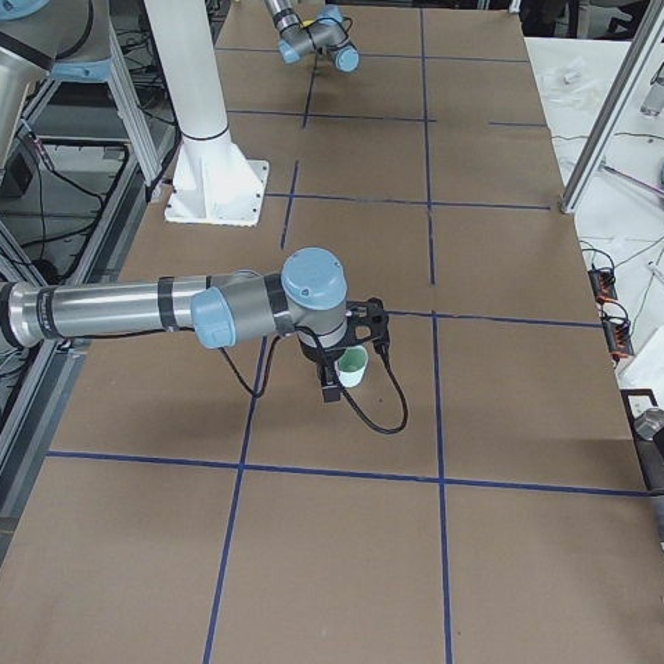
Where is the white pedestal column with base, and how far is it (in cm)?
(216, 183), 138.3 cm
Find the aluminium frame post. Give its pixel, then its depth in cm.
(657, 24), 101.5 cm
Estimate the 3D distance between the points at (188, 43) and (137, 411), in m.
0.790
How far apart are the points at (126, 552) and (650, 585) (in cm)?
93.8
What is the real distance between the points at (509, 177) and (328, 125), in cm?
61.0
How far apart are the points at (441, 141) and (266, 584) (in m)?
1.356
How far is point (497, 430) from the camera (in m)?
1.068
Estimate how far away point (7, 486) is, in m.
1.840
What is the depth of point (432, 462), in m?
1.030
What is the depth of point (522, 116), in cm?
170.8
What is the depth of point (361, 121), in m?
1.701
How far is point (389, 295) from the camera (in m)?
1.271
